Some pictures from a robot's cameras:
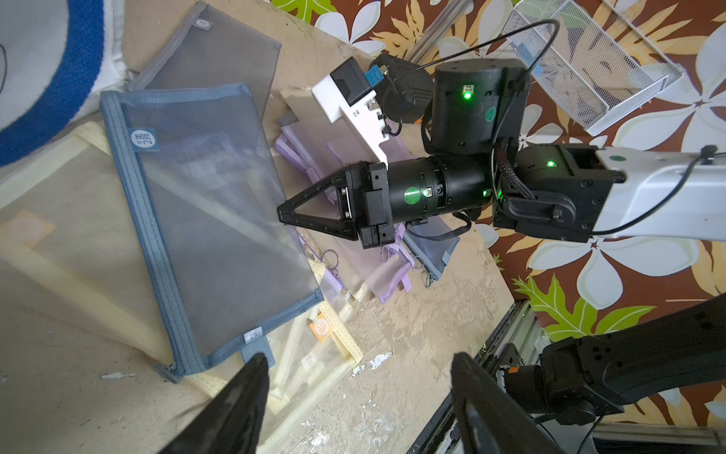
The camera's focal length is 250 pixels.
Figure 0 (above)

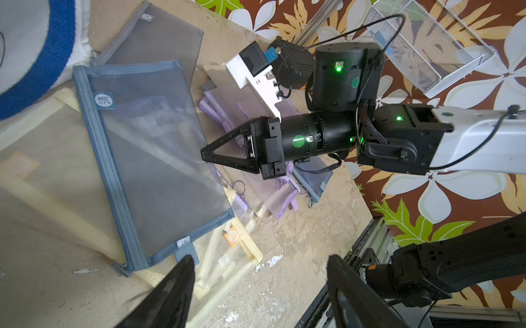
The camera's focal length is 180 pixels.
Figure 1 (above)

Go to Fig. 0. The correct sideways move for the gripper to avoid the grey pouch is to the right.
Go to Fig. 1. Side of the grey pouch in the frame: left.
